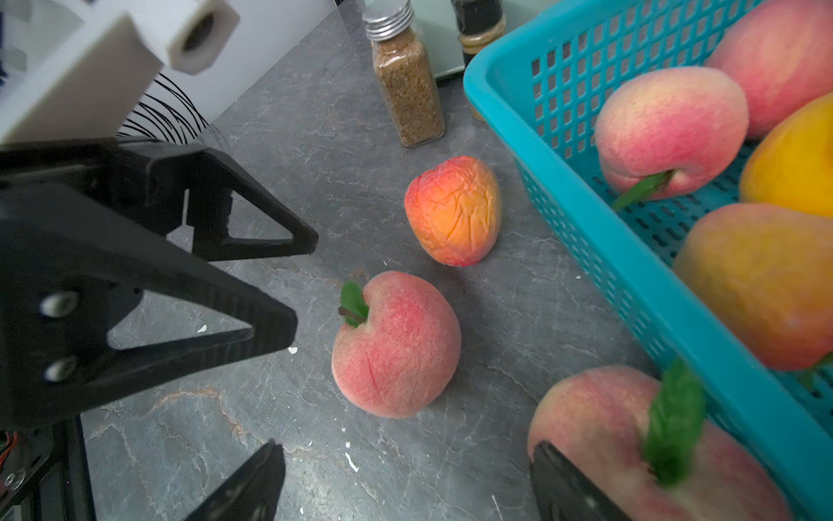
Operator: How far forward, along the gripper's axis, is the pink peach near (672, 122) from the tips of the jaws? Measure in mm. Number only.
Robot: 109
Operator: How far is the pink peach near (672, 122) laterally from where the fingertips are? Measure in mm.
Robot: right 141
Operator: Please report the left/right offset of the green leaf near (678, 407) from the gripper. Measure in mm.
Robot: right 91
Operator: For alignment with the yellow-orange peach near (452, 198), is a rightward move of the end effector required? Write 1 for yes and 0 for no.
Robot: 1
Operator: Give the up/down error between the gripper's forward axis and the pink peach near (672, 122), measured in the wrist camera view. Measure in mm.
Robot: up 80
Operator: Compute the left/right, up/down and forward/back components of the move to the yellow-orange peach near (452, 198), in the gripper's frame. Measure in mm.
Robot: right 27, up 37, forward 121
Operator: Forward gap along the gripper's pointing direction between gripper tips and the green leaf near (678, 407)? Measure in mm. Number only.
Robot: 5
